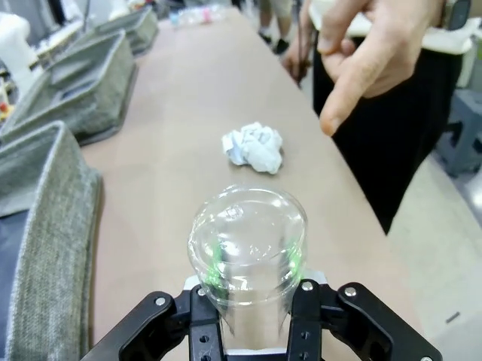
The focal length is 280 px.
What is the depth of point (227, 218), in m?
0.113
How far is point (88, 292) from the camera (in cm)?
20.7
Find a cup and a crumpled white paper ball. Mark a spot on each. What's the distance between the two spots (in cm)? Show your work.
Cup: at (247, 241), depth ≈ 10.5 cm
Crumpled white paper ball: at (254, 147), depth ≈ 26.8 cm
Difference across the image ≈ 6.1 cm
Depth difference = 26.8 - 10.5 = 16.3 cm
Total distance = √(difference across the image² + depth difference²) = √(6.1² + 16.3²) = 17.4 cm
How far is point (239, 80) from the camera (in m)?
0.430
